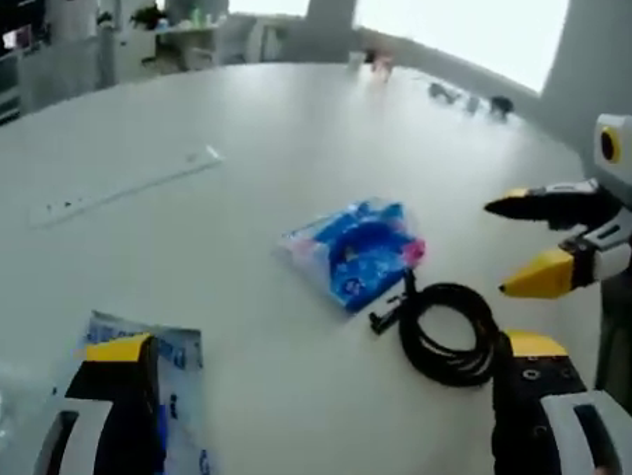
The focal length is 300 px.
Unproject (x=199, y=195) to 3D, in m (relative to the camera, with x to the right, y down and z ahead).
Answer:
(-0.144, -0.050, 0.346)

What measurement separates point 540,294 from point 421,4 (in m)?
2.505

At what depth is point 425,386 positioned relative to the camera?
0.213 m

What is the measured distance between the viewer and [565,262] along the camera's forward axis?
127mm

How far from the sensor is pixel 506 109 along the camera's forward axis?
3.729 ft

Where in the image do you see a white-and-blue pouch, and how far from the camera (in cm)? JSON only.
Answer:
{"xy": [175, 428], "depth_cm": 15.3}

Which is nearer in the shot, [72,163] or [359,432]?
[359,432]

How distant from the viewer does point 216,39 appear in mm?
2192

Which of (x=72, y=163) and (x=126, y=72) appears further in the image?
(x=126, y=72)

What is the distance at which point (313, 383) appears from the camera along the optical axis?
20.7 centimetres

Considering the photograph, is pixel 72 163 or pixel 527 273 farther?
pixel 72 163

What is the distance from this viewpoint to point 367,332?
0.246m

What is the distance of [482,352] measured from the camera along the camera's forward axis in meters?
0.229

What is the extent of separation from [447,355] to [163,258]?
0.277 m

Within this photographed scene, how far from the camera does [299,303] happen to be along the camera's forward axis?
0.260 metres

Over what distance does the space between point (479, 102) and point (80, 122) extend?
159.0 cm

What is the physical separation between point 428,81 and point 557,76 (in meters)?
1.071

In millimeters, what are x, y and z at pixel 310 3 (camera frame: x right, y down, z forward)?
(-61, -2357, 2339)

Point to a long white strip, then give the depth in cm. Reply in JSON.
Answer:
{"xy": [128, 185], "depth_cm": 33.7}
